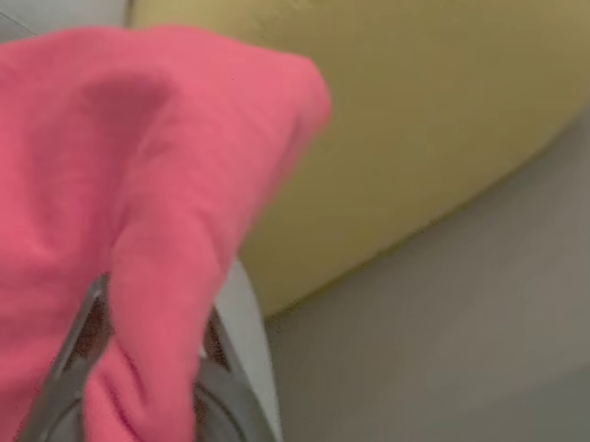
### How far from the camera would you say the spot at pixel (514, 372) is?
49.8 centimeters

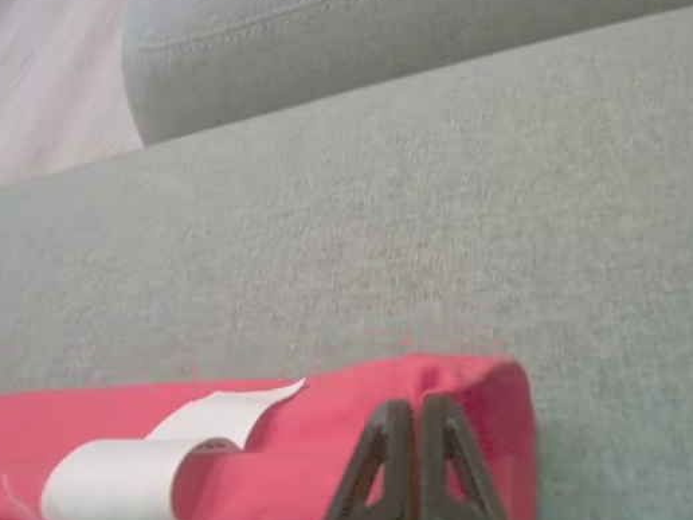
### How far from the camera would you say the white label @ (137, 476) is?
11.1 centimeters

